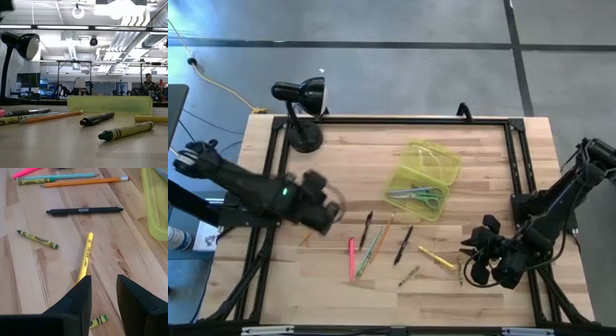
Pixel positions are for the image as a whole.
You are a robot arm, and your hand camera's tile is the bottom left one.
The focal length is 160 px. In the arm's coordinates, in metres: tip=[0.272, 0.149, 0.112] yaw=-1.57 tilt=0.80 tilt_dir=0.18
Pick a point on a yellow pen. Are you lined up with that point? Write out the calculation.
Yellow pen: pixel (85, 256)
Where the gripper would land, going straight down: (112, 303)
Error right in the picture: about -0.037 m
Error up in the picture: about 0.071 m
Picture right, in the arm's axes = (cos(yaw), sin(yaw)) = (cos(-1.57), sin(-1.57)) = (0.001, -1.000)
Picture up, in the arm's axes = (-sin(yaw), cos(yaw)) = (1.000, 0.001)
Move = error right * picture right + error up * picture up = -0.037 * (0.001, -1.000) + 0.071 * (1.000, 0.001) = (0.071, 0.037) m
Goal = tip + move = (0.272, 0.149) + (0.071, 0.037) = (0.343, 0.186) m
Distance to move = sqrt(0.071^2 + 0.037^2) = 0.080 m
Lined up (within 0.02 m)? 0.080 >= 0.02, so no
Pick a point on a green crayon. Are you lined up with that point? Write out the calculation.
Green crayon: pixel (38, 239)
Where the gripper would land, going straight down: (112, 303)
Error right in the picture: about -0.122 m
Error up in the picture: about 0.111 m
Picture right, in the arm's axes = (cos(yaw), sin(yaw)) = (cos(-1.57), sin(-1.57)) = (0.001, -1.000)
Picture up, in the arm's axes = (-sin(yaw), cos(yaw)) = (1.000, 0.001)
Move = error right * picture right + error up * picture up = -0.122 * (0.001, -1.000) + 0.111 * (1.000, 0.001) = (0.111, 0.122) m
Goal = tip + move = (0.272, 0.149) + (0.111, 0.122) = (0.383, 0.271) m
Distance to move = sqrt(0.111^2 + 0.122^2) = 0.165 m
Lined up (within 0.02 m)? 0.165 >= 0.02, so no
